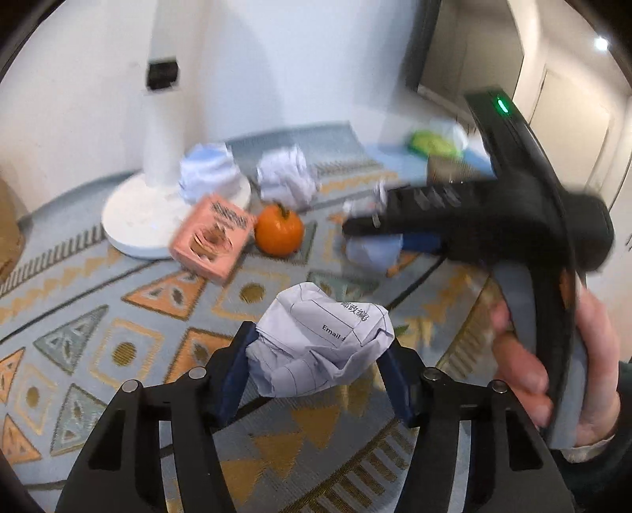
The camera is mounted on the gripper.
the camera and the pink box more than 0.09 m apart? True or false?

True.

